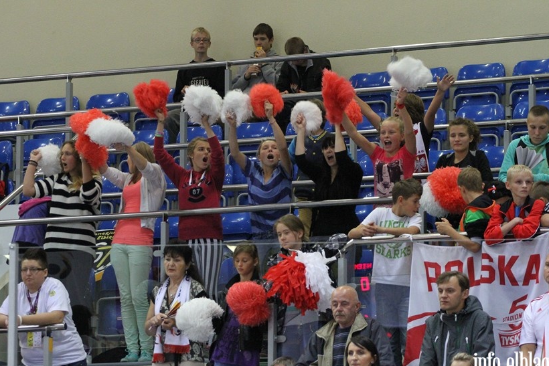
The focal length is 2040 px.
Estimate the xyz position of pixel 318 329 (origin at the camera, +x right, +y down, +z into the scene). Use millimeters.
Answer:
(241, 806, 11223)

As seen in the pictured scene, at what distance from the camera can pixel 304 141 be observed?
13485mm

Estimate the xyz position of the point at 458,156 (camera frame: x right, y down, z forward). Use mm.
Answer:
(1145, -162, 12671)

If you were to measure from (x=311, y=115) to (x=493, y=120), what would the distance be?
4.01 meters

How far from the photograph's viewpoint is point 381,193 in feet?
42.2

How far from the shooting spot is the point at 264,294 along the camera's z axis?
11467 millimetres

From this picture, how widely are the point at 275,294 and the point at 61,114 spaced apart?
6499mm

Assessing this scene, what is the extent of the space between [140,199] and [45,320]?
1.87 meters

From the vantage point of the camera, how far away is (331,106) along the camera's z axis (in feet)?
42.2

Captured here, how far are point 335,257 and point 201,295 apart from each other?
94 centimetres

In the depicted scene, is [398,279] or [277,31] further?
[277,31]

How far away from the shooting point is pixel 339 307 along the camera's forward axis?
10919 millimetres

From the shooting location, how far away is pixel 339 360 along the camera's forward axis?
10871 millimetres

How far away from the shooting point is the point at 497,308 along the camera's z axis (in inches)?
427

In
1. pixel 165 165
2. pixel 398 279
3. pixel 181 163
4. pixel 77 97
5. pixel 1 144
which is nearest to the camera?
pixel 398 279

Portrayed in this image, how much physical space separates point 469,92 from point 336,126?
19.8 feet

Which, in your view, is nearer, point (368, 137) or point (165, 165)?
point (165, 165)

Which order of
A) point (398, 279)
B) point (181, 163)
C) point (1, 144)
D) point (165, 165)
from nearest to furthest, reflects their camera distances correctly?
point (398, 279) → point (165, 165) → point (181, 163) → point (1, 144)

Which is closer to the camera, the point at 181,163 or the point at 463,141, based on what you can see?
the point at 463,141

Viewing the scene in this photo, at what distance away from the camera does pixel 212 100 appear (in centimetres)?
1367

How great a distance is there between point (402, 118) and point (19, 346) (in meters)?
2.75

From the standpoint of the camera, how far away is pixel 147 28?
23.1 m

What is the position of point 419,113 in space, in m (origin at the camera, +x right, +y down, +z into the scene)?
(0.94, -0.45, 13.27)
